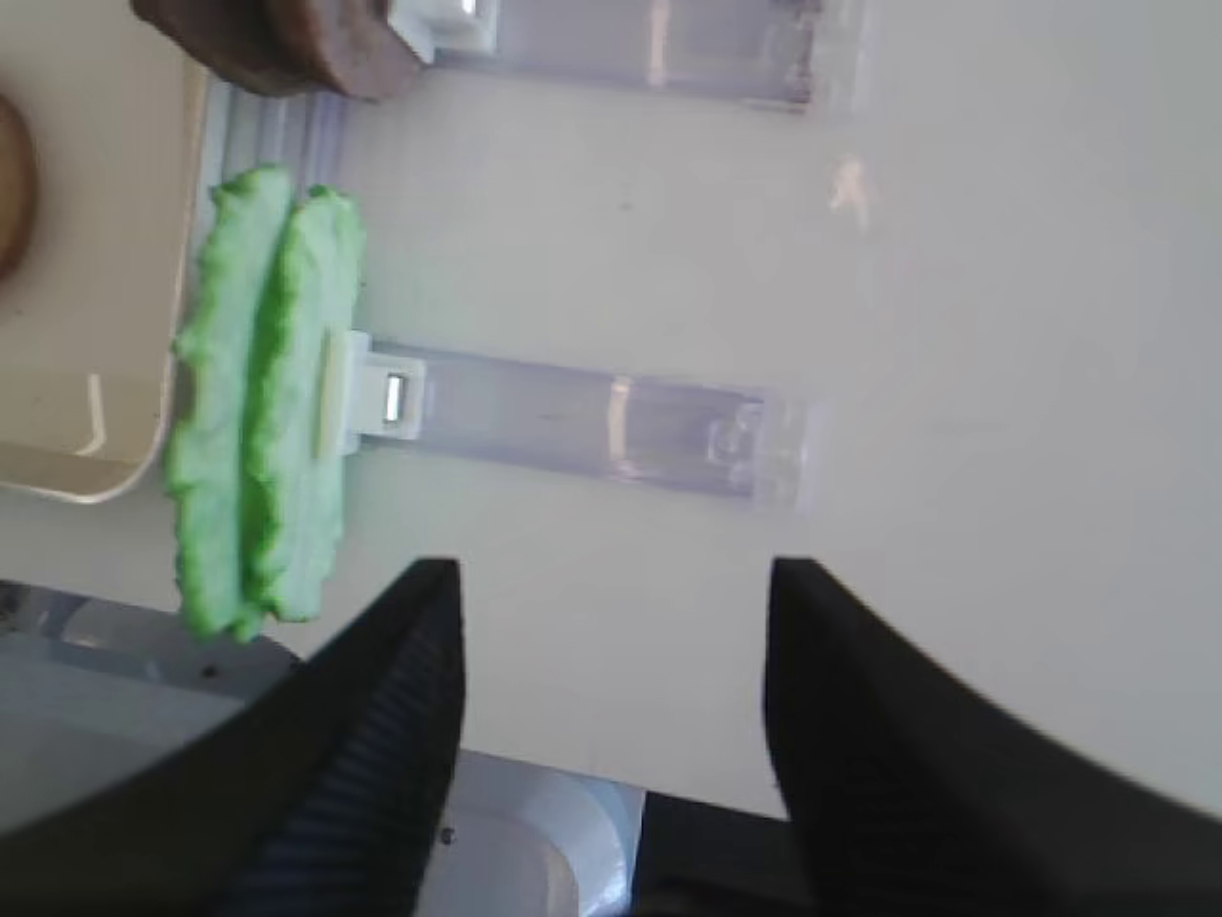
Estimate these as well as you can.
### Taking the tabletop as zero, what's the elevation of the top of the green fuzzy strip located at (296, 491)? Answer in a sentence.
Its top is 103 mm up.

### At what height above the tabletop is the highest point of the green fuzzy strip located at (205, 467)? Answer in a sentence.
Its top is 123 mm up.

